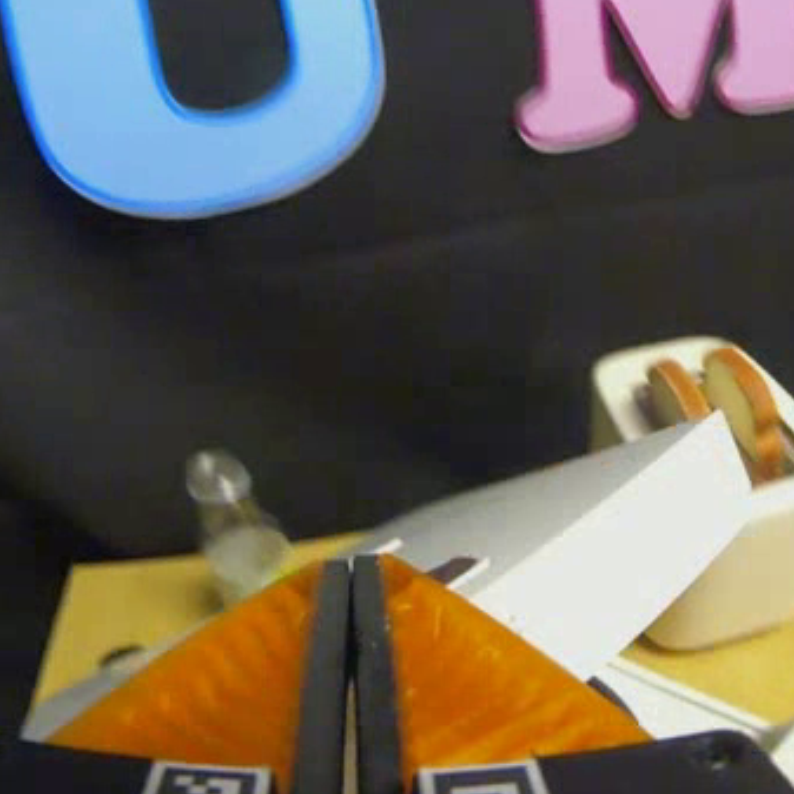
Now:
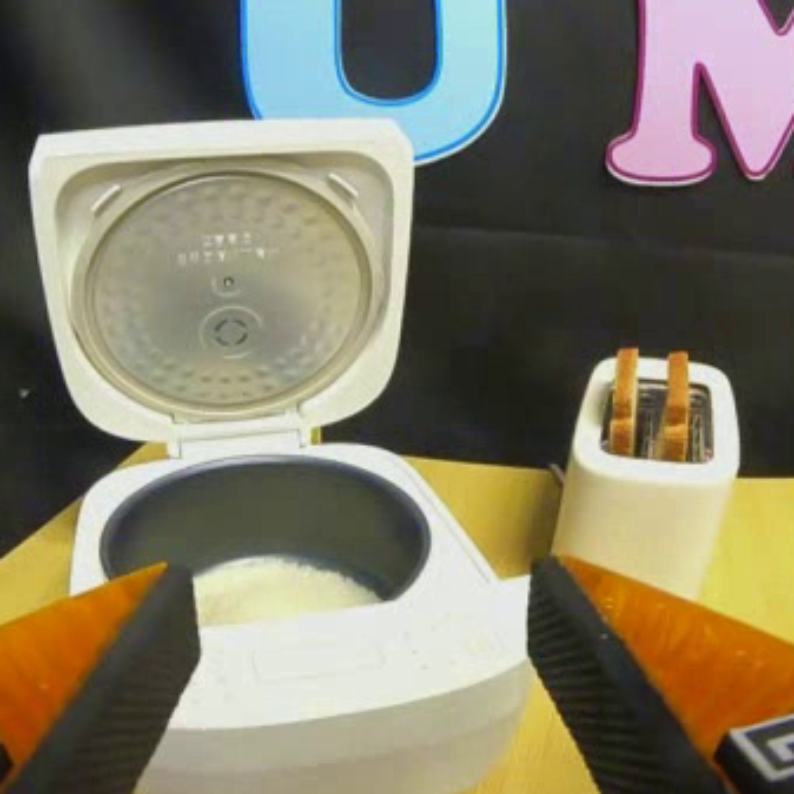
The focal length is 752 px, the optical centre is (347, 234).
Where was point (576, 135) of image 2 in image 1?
[472, 105]
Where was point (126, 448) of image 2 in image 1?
[51, 596]
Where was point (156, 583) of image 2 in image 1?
moved
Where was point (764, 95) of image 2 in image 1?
[675, 19]
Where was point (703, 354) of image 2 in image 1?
[665, 321]
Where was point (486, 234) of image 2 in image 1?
[399, 248]
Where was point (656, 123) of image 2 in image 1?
[566, 73]
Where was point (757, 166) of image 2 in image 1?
[680, 100]
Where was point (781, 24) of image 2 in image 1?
out of view
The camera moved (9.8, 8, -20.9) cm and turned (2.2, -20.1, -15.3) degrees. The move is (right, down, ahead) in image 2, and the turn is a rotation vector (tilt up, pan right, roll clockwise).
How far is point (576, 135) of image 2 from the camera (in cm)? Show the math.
In image 1: (472, 105)
Lens distortion: too large to triangulate
Estimated depth ≈ 74.0 cm
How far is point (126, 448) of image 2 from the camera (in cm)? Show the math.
In image 1: (51, 596)
Lens distortion: too large to triangulate
Estimated depth ≈ 93.8 cm
